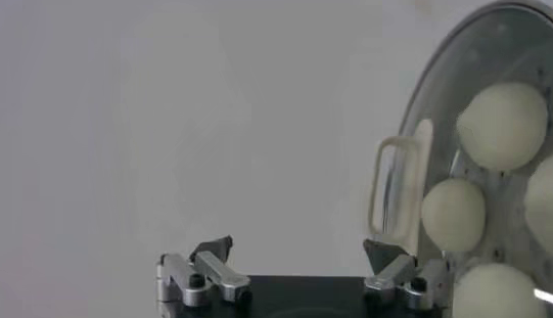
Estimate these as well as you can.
| closer one (point [430, 134], point [265, 67]) | point [430, 134] |
| est. distance point [430, 134] to point [232, 85] (centimeters) | 37.9 |
| point [269, 20] camera depth (centimeters) | 62.4 |
| less depth (point [232, 85] vs point [478, 272]) | point [478, 272] |
| farther target (point [240, 161], point [359, 288]) | point [240, 161] |
| real distance point [359, 288] to point [265, 67] (centimeters) | 52.4 |
| dist point [478, 272] to point [269, 20] (centimeters) | 52.7 |
